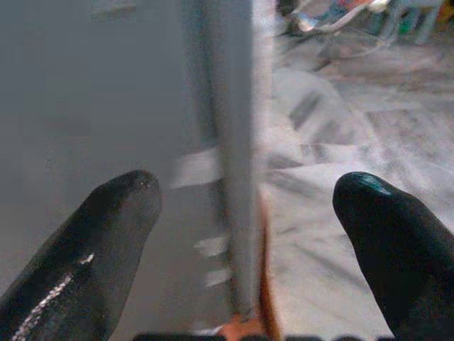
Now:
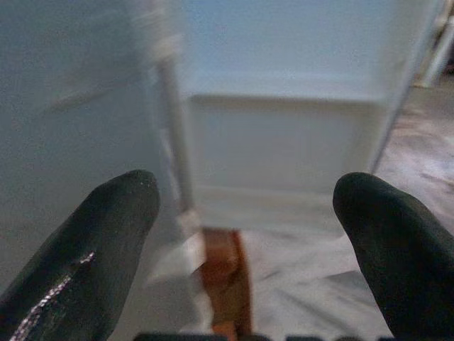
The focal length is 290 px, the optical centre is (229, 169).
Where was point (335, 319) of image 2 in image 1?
[346, 273]
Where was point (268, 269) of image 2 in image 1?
[286, 225]
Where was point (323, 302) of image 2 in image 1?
[337, 258]
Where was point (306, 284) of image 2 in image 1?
[321, 240]
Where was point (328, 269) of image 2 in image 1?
hidden
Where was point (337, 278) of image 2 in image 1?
hidden
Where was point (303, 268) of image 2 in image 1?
[320, 226]
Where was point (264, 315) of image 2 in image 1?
[279, 265]
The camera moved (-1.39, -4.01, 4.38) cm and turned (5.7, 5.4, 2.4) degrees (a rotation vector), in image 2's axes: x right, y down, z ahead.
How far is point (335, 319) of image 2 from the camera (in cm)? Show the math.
In image 1: (346, 273)
Lens distortion: small
Without the rotation = (346, 273) rotated by (-5.7, -5.4, -2.4) degrees = (324, 298)
Parallax in y = 298 - 319 = -21 px
Pixels from centre = 298 - 169 = 129 px
Depth = (focal length × move down - pixels from centre × move ahead) / parallax = (290 × (-4.01) - 129 × 4.38) / (-21) = (-1162.9 - 565.02) / (-21) = -1727.92 / (-21) = 82.3 cm
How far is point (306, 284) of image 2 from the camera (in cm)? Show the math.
In image 1: (321, 240)
Lens distortion: small
Without the rotation = (321, 240) rotated by (-5.7, -5.4, -2.4) degrees = (297, 266)
Parallax in y = 266 - 284 = -18 px
Pixels from centre = 266 - 169 = 97 px
Depth = (focal length × move down - pixels from centre × move ahead) / parallax = (290 × (-4.01) - 97 × 4.38) / (-18) = (-1162.9 - 424.86) / (-18) = -1587.76 / (-18) = 88.2 cm
